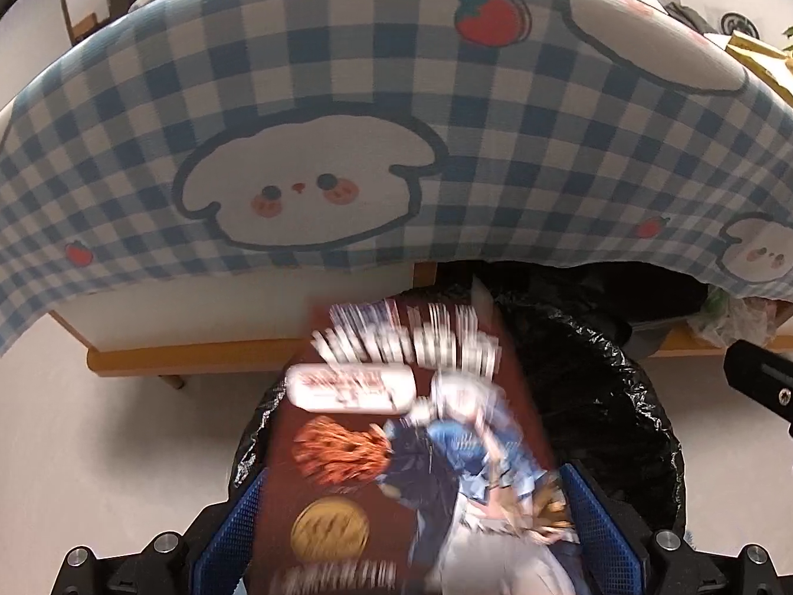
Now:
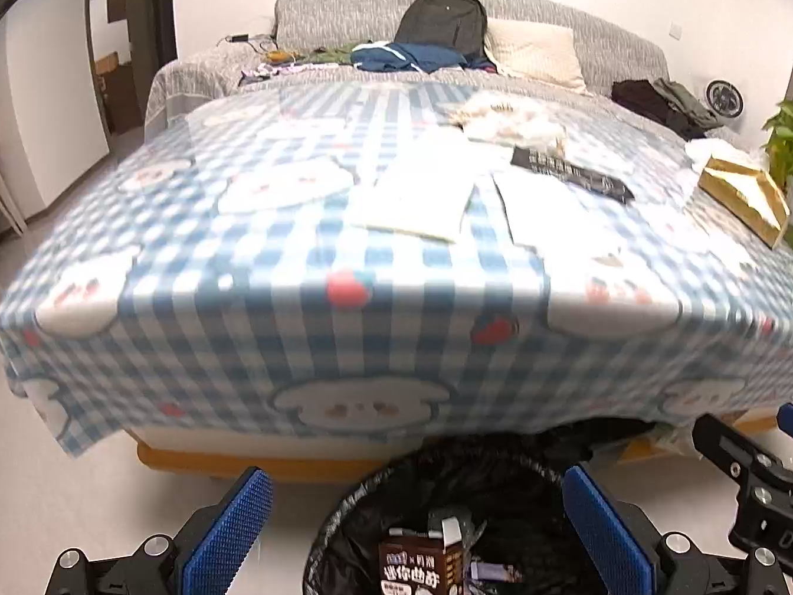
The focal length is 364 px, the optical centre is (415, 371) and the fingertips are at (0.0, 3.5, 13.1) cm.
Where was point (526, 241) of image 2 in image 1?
out of view
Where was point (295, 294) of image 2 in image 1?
out of view
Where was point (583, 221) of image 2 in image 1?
out of view
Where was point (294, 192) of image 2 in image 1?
out of view
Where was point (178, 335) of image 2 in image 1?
[64, 112]
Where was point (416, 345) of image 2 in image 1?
[371, 43]
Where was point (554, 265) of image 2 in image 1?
out of view
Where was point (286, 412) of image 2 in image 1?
[201, 217]
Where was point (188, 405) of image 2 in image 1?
[92, 238]
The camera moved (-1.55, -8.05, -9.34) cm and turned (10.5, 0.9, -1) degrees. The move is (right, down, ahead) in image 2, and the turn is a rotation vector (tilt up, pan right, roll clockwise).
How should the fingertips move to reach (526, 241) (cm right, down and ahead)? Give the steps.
Match in image 1: out of view, so can't triangulate
Estimated depth ≈ 19.6 cm
Right of the camera ≈ 6.4 cm
Down from the camera ≈ -7.6 cm
Offset = (right, down, depth) - fingertips = (6.4, -7.6, 19.6) - (0.0, 3.5, 13.1) = (6.4, -11.1, 6.5) cm
Between the fingers? no
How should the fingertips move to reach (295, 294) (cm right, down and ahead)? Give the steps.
Match in image 1: out of view, so can't triangulate
Estimated depth ≈ 16.6 cm
Right of the camera ≈ -5.8 cm
Down from the camera ≈ -3.7 cm
Offset = (right, down, depth) - fingertips = (-5.8, -3.7, 16.6) - (0.0, 3.5, 13.1) = (-5.8, -7.2, 3.5) cm
Between the fingers? no
